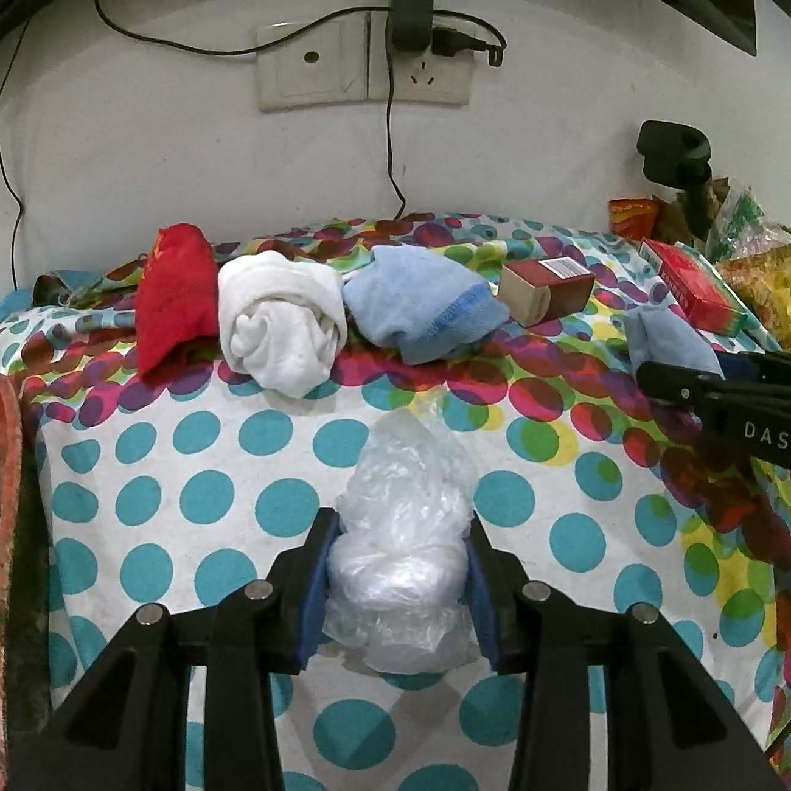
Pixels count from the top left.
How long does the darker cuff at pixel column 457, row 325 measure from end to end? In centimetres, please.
5.0 centimetres

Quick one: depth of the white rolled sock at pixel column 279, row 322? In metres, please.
0.140 metres

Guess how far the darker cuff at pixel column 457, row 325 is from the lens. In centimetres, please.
14.9 centimetres

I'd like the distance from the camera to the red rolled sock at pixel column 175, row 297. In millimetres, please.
160 millimetres

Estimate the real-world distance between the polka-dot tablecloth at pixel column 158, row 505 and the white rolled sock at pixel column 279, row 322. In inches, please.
3.6 inches

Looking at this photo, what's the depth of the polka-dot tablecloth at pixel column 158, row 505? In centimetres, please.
12.8 centimetres

